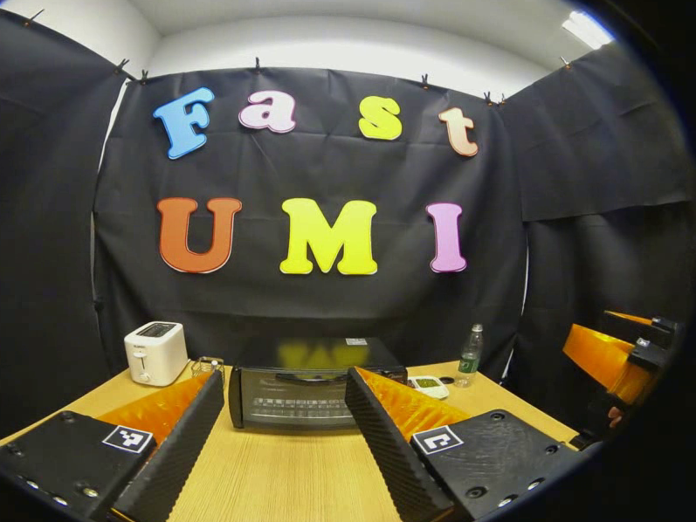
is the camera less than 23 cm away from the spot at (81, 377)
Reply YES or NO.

NO

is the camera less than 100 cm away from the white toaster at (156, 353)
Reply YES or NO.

YES

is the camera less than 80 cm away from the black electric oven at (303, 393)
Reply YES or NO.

YES

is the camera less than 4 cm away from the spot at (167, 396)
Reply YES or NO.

NO

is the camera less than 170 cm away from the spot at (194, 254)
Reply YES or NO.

YES

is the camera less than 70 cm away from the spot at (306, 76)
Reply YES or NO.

NO

